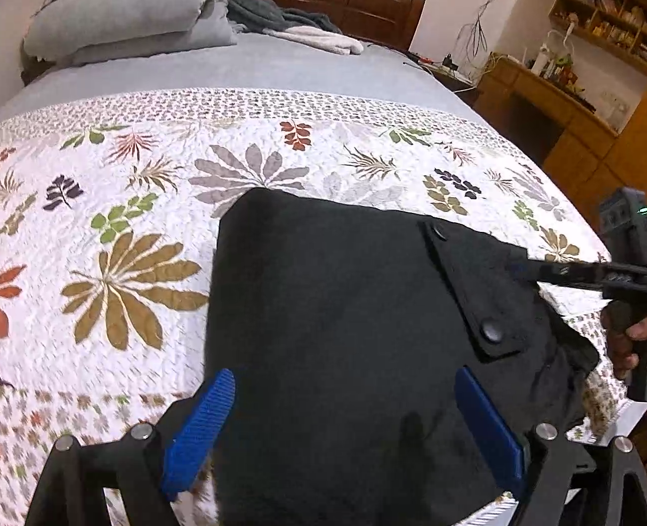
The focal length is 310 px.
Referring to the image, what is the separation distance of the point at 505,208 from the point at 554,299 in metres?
0.192

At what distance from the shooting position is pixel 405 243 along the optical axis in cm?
21.3

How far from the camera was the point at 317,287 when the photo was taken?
182 millimetres

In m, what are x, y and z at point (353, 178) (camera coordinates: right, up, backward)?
(0.041, 0.117, -0.417)

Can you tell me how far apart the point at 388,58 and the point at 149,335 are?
1.516 meters

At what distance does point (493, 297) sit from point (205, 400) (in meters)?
0.195

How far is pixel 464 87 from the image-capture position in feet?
5.334

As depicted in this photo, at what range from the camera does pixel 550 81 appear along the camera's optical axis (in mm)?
1444

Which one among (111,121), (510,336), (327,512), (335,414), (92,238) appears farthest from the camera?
(111,121)

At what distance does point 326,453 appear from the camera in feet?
0.408

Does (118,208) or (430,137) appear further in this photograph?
(430,137)

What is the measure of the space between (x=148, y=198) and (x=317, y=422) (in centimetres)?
32.3

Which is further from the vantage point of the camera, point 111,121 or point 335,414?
point 111,121

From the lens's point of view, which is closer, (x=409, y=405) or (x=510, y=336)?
(x=409, y=405)

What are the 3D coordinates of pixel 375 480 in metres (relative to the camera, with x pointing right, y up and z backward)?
(0.023, -0.101, -0.117)

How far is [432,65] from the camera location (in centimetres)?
158.4

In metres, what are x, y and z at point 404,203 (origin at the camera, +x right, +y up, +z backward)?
(0.105, 0.080, -0.389)

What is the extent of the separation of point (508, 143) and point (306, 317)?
0.882m

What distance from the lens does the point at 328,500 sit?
10.9cm

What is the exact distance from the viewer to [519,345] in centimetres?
17.7

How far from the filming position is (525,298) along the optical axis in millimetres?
209

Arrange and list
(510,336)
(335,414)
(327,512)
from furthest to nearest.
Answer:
(510,336)
(335,414)
(327,512)
